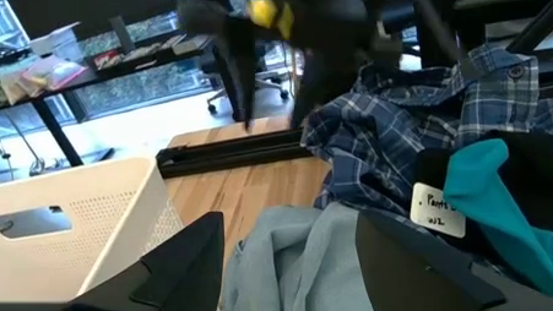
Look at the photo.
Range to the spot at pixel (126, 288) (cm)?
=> about 6.3cm
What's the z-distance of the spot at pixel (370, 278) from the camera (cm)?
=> about 9.6cm
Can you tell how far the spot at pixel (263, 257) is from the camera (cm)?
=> about 33.6cm
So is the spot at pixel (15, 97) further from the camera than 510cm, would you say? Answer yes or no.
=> no
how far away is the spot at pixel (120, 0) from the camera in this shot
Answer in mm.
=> about 3239mm
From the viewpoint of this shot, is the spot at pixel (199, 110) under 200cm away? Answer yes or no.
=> no
